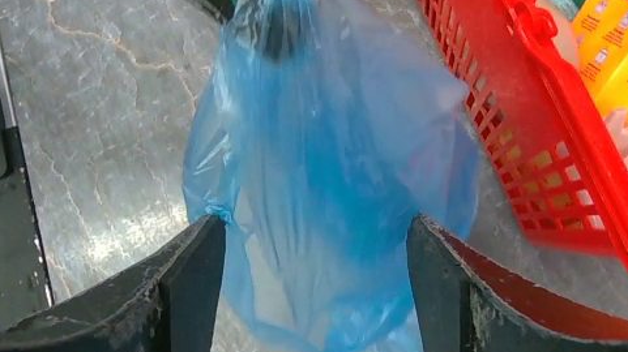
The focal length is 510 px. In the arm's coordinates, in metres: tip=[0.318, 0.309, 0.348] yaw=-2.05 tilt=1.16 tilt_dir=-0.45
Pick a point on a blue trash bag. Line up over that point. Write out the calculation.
Blue trash bag: at (324, 176)
Spot straight below the gripper: (314, 225)
Error right in the image ≈ 0.004 m
Error up in the image ≈ 0.008 m
Image right, in the arm's axes = (cos(yaw), sin(yaw)) = (cos(-2.05), sin(-2.05)) = (-0.461, -0.887)
Image up, in the arm's axes = (-sin(yaw), cos(yaw)) = (0.887, -0.461)
Move = error right × image right + error up × image up = 0.004 × (-0.461, -0.887) + 0.008 × (0.887, -0.461) = (0.005, -0.007) m
New position = tip + move = (0.318, 0.309) + (0.005, -0.007) = (0.323, 0.302) m
Length of the move = √(0.005² + (-0.007)²) = 0.009 m
Lined up before the move (within 0.02 m)? 0.009 < 0.02, so yes
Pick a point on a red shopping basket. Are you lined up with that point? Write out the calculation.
Red shopping basket: at (520, 111)
Spot straight below the gripper: (314, 225)
Error right in the image ≈ 0.128 m
Error up in the image ≈ 0.103 m
Image right, in the arm's axes = (cos(yaw), sin(yaw)) = (cos(-2.05), sin(-2.05)) = (-0.461, -0.887)
Image up, in the arm's axes = (-sin(yaw), cos(yaw)) = (0.887, -0.461)
Move = error right × image right + error up × image up = 0.128 × (-0.461, -0.887) + 0.103 × (0.887, -0.461) = (0.032, -0.161) m
New position = tip + move = (0.318, 0.309) + (0.032, -0.161) = (0.350, 0.148) m
Length of the move = √(0.032² + (-0.161)²) = 0.164 m
Lined up (within 0.02 m)? 0.164 ≥ 0.02, so no
